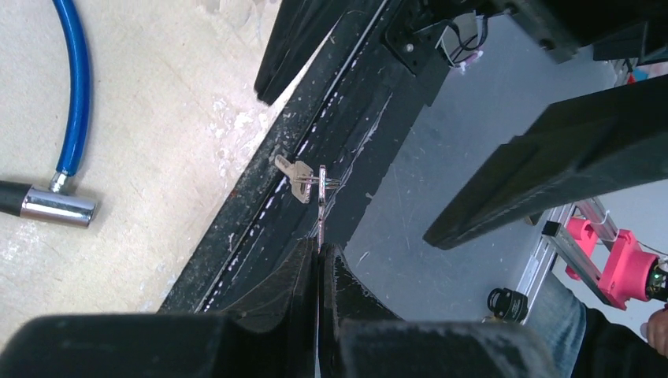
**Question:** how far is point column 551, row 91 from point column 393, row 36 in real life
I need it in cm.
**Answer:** Just about 37.4 centimetres.

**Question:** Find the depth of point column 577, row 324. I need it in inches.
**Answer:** About 35.3 inches from the camera.

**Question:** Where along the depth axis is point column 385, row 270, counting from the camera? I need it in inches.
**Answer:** Looks like 17.4 inches.

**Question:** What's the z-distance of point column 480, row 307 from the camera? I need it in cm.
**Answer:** About 56.6 centimetres.

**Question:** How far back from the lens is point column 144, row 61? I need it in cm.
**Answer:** I'd say 27.5 centimetres.

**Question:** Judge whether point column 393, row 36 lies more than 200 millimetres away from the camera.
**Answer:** Yep

